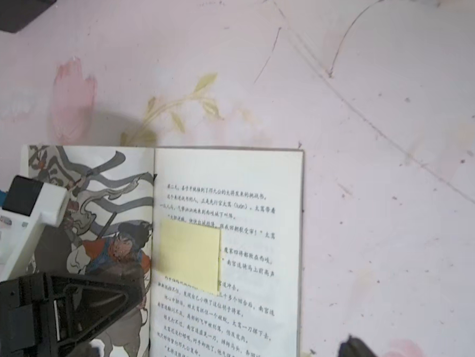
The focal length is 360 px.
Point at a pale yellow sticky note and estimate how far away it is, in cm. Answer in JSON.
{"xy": [189, 243], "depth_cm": 32.8}
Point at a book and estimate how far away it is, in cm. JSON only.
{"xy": [204, 352], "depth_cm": 31.4}
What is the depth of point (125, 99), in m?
0.396
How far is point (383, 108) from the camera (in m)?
0.228
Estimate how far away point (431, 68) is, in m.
0.211
